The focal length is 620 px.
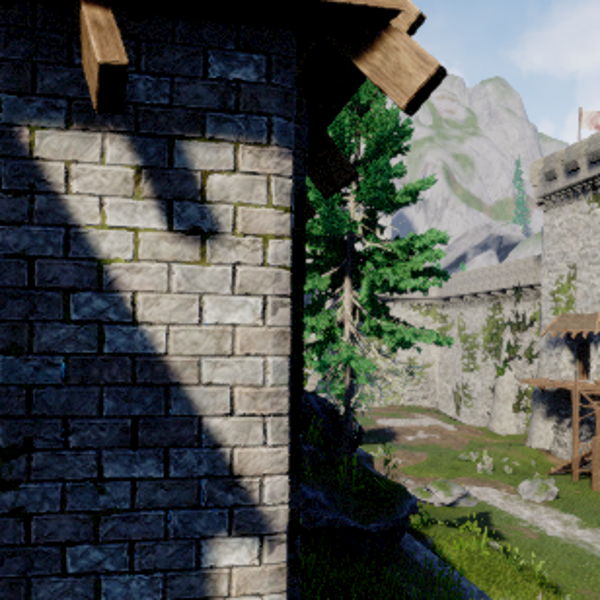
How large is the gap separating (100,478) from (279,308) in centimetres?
149

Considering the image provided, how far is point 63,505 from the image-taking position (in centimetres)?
354

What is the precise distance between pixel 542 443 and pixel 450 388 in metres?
23.0

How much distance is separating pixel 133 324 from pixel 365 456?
1279 cm

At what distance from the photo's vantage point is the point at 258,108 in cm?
396

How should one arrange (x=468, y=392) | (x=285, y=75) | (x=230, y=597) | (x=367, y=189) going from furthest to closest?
(x=468, y=392) → (x=367, y=189) → (x=285, y=75) → (x=230, y=597)

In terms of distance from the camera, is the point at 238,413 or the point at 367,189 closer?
the point at 238,413

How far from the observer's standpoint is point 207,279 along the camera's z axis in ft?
12.5

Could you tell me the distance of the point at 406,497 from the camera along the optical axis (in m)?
11.4

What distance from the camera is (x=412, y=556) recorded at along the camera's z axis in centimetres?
1191

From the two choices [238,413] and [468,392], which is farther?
[468,392]

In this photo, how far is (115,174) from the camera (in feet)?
12.3

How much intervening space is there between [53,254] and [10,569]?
1.85m

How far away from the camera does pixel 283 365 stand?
3910 mm

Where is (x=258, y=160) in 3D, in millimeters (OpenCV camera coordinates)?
(-268, -845, 3934)

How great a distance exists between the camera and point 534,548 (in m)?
27.4

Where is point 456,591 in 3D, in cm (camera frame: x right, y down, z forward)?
(263, 493, 1023)

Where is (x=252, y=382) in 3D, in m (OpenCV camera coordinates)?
(-0.30, 0.53, 3.84)

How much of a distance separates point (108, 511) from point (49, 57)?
2.68 metres

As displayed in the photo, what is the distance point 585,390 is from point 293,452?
43.9 m

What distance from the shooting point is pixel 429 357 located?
247 ft

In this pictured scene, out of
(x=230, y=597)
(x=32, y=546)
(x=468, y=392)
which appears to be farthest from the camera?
(x=468, y=392)

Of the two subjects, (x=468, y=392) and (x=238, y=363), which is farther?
(x=468, y=392)
